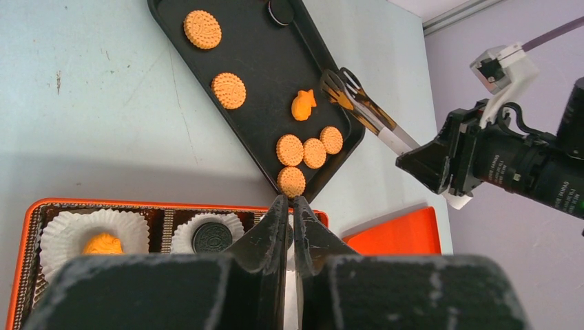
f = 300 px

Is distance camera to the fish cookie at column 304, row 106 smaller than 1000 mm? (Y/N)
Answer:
Y
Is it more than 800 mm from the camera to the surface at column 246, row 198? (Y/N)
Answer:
N
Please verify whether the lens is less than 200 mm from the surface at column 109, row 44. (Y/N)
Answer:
N
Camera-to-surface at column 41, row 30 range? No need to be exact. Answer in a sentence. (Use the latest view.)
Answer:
The depth of the surface at column 41, row 30 is 282 mm.
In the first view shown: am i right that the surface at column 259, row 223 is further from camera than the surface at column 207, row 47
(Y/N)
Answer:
N
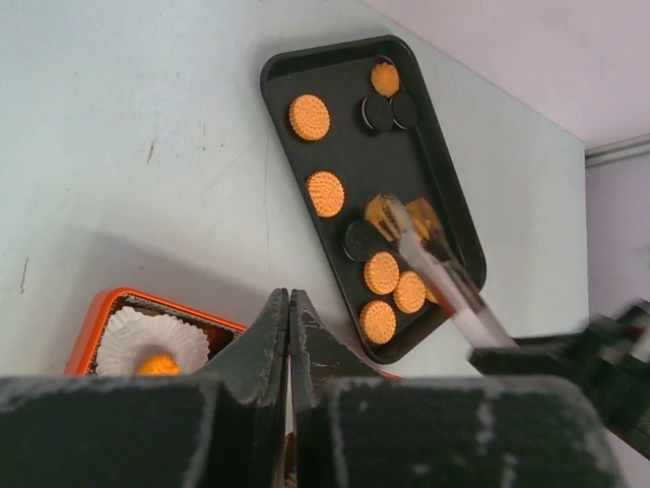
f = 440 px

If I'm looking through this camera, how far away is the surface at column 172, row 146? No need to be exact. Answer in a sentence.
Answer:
From where the picture was taken, the surface at column 172, row 146 is about 377 mm away.
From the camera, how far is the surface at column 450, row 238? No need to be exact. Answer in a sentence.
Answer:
The surface at column 450, row 238 lies at roughly 593 mm from the camera.
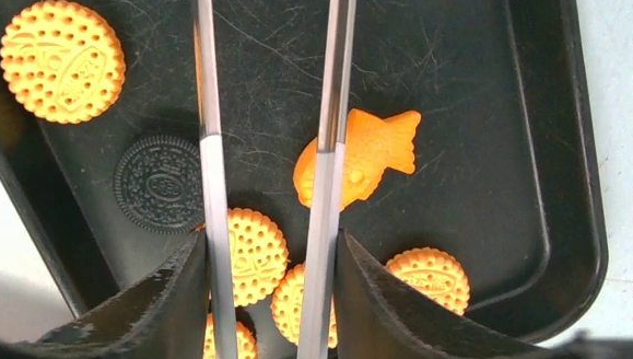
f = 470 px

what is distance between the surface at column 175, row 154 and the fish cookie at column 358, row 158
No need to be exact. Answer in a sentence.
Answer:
As the crow flies, the surface at column 175, row 154 to the fish cookie at column 358, row 158 is 78 mm.
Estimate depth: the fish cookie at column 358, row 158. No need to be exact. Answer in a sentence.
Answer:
The fish cookie at column 358, row 158 is at a depth of 206 mm.
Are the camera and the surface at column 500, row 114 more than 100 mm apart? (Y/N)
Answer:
Y
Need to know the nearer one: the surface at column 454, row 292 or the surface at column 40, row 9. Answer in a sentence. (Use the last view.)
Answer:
Comparing the surface at column 454, row 292 with the surface at column 40, row 9, the nearer to the camera is the surface at column 40, row 9.
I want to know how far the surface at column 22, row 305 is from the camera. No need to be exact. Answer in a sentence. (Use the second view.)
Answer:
The distance from the camera to the surface at column 22, row 305 is 297 mm.
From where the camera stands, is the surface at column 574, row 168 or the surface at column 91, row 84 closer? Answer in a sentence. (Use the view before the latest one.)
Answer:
From the camera's viewpoint, the closer of the surface at column 574, row 168 and the surface at column 91, row 84 is the surface at column 91, row 84.
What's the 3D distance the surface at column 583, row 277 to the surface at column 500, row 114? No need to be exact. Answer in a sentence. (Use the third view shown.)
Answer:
The Euclidean distance from the surface at column 583, row 277 to the surface at column 500, row 114 measures 89 mm.
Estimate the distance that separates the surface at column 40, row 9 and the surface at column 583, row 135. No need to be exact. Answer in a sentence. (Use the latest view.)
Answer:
In the real scene, the surface at column 40, row 9 and the surface at column 583, row 135 are separated by 230 mm, point to point.
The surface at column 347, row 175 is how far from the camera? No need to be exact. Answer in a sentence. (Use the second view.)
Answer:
The camera sees the surface at column 347, row 175 at a depth of 495 mm.
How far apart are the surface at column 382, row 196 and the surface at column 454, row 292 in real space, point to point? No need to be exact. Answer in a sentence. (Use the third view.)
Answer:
Going straight from the surface at column 382, row 196 to the surface at column 454, row 292 covers 60 mm.
